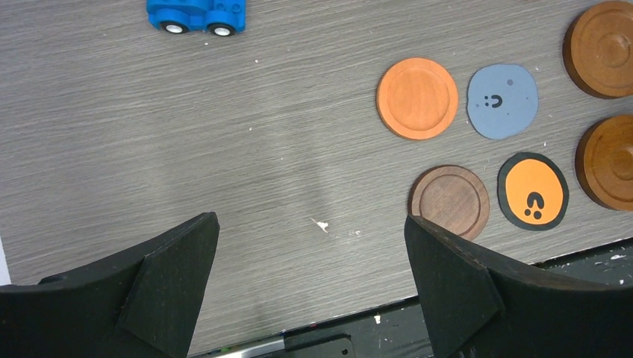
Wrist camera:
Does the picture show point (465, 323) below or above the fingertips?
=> In the picture, point (465, 323) is below the fingertips.
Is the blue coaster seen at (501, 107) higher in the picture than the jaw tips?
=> Yes.
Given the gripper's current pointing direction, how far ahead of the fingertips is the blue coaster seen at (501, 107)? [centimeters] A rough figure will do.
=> The along-axis distance from the fingertips to the blue coaster seen at (501, 107) works out to 21 centimeters.
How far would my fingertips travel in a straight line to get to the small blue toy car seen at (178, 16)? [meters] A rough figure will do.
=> The separation between the fingertips and the small blue toy car seen at (178, 16) measures 0.27 meters.
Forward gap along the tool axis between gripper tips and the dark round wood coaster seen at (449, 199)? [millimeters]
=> The approach-axis offset between the TCP and the dark round wood coaster seen at (449, 199) is 125 millimeters.
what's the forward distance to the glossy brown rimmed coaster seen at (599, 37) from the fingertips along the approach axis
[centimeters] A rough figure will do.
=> The fingertips would draw even with the glossy brown rimmed coaster seen at (599, 37) after a forward move of 27 centimeters.
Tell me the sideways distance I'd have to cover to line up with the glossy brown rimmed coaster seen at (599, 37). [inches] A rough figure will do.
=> Lining my fingers up with the glossy brown rimmed coaster seen at (599, 37) takes a sideways move of 13 inches right.
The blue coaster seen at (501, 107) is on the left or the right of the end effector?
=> To grasp the blue coaster seen at (501, 107), the jaws have to slide right.
